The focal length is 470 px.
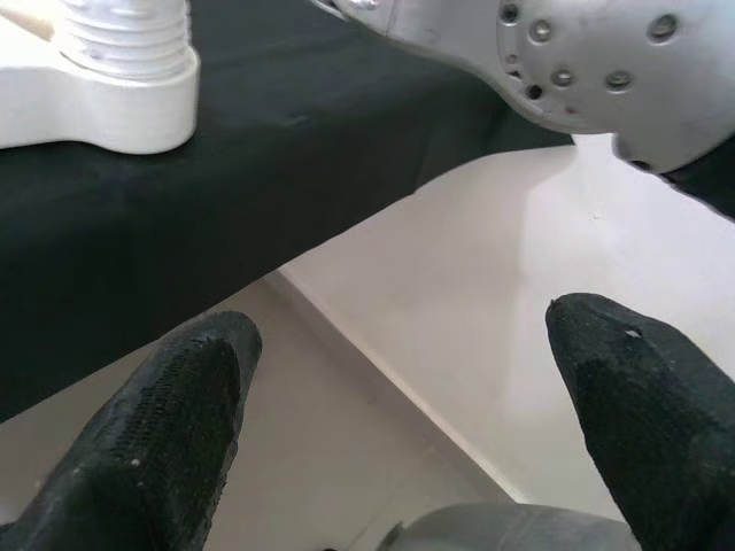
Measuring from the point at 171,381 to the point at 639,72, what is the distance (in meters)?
0.132

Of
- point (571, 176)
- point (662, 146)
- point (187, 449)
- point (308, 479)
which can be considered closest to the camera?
point (187, 449)

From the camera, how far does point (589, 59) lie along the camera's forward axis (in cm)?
12.3

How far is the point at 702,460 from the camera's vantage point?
5.9cm

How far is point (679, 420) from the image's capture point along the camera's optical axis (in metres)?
0.063

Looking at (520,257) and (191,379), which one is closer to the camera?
(191,379)

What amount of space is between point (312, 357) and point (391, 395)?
174 millimetres

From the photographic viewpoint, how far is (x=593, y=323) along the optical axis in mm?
84

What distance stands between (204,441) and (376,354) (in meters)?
0.918

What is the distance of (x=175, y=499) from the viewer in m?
0.065

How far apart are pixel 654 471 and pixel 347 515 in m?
0.851

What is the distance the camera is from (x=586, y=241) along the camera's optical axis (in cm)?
56.9

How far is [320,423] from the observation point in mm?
870

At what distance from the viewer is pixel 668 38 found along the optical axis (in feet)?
0.375

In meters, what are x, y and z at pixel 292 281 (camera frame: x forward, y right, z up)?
(1.030, -0.181, -0.016)

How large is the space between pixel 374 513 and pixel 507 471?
28.3 cm

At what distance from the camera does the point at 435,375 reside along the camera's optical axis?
907 millimetres

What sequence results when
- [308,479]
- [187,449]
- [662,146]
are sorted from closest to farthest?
1. [187,449]
2. [662,146]
3. [308,479]

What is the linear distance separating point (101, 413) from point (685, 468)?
0.080m

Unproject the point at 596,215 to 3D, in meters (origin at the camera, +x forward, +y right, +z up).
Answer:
(0.545, 0.261, 0.070)

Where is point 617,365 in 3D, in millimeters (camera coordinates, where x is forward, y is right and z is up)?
(75, 39, -15)

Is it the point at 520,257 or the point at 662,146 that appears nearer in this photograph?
the point at 662,146

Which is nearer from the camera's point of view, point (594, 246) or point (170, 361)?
point (170, 361)
